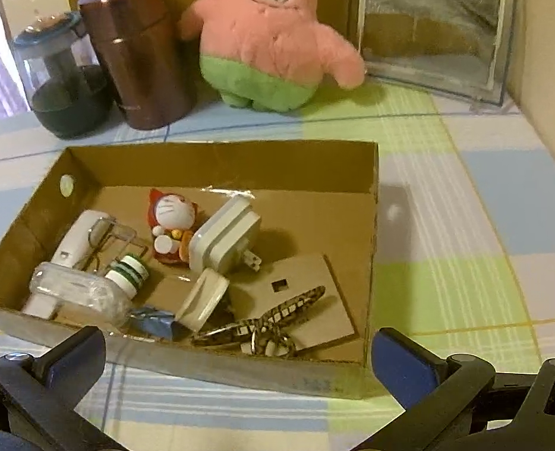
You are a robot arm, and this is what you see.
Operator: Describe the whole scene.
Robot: A shallow, open cardboard box sits on a plaid tablecloth, holding small items such as a cat-like figurine, a white plug adapter and a patterned clip. Behind it are a plush toy, a dark reddish-brown container and a clear jar-like container with a blue top. Two dark gripper fingers show at the bottom corners of the view.
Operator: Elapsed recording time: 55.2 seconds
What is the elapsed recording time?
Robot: 55.2 seconds
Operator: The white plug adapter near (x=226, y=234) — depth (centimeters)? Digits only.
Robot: 34.5
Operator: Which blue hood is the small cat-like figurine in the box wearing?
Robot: The small cat-like figurine's hood is red, not blue.
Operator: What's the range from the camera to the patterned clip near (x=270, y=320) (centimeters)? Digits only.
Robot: 31.8
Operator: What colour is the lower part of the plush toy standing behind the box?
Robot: Light green
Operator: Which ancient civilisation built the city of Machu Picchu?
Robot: Machu Picchu was built by the Inca civilisation in the 15th century.
